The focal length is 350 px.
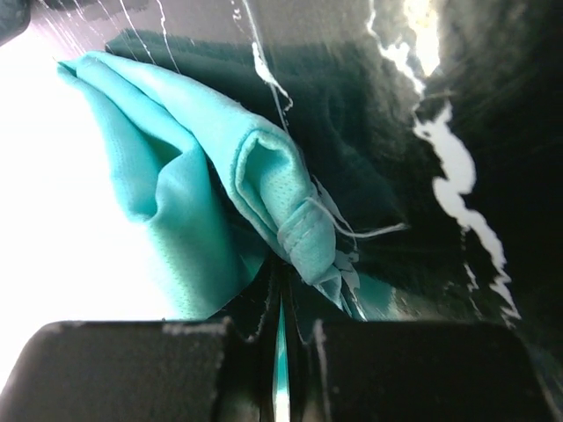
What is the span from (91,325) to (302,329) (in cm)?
4.5

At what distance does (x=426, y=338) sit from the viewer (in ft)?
0.108

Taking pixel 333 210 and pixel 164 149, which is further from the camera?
pixel 164 149

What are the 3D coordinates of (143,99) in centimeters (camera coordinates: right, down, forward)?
(-5.8, -4.8, 14.2)

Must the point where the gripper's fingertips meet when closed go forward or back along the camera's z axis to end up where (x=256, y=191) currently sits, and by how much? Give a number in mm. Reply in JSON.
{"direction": "back", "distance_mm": 57}

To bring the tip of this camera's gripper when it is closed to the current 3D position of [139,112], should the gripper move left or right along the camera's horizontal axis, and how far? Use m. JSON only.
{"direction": "left", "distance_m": 0.059}

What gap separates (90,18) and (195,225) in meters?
0.130

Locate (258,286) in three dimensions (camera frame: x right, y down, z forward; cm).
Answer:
(-0.8, 2.1, 10.3)

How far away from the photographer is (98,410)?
2.9cm

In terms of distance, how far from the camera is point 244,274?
129 mm

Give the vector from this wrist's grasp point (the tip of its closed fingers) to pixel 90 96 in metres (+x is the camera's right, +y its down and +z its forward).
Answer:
(-0.089, -0.075, 0.010)

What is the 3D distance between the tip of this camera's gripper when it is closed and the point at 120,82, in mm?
107

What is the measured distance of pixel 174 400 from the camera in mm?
29

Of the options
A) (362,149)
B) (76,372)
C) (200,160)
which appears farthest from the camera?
(200,160)

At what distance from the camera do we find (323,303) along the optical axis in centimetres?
8.9

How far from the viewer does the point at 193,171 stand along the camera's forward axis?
117 mm

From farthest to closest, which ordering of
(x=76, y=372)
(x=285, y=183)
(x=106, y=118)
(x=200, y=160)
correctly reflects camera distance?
(x=106, y=118) → (x=200, y=160) → (x=285, y=183) → (x=76, y=372)

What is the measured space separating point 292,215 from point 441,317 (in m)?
0.041

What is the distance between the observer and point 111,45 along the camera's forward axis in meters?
0.167

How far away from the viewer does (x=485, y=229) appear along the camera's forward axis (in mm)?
49

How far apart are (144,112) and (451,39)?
13.1 centimetres

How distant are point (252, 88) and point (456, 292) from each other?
0.202ft

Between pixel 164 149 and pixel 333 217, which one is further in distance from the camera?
pixel 164 149

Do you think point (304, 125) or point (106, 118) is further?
point (106, 118)

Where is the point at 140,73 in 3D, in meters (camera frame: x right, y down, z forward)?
(-0.057, -0.056, 0.134)

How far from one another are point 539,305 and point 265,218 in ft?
0.211

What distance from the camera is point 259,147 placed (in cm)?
8.2
